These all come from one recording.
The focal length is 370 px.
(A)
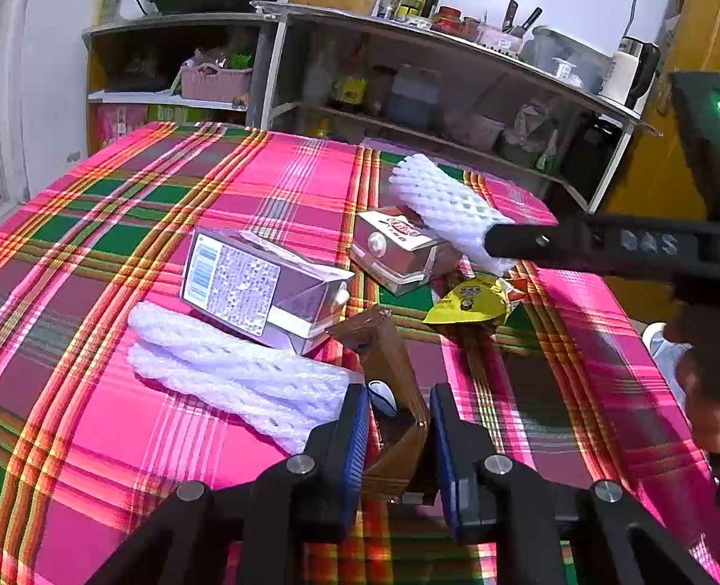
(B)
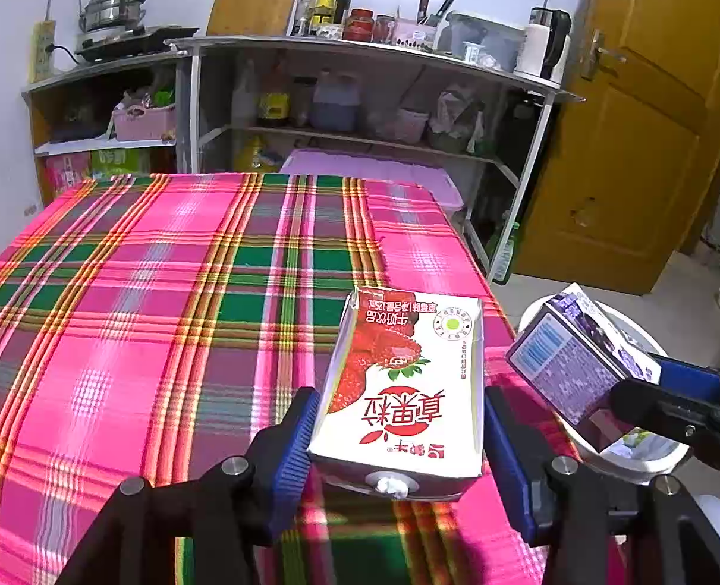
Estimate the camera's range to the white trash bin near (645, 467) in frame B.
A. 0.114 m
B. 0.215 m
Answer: B. 0.215 m
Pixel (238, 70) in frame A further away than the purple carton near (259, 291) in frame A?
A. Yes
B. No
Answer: A. Yes
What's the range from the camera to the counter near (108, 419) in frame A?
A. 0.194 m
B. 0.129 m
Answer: B. 0.129 m
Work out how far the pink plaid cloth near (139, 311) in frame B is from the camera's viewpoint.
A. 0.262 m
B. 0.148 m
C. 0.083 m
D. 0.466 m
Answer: A. 0.262 m
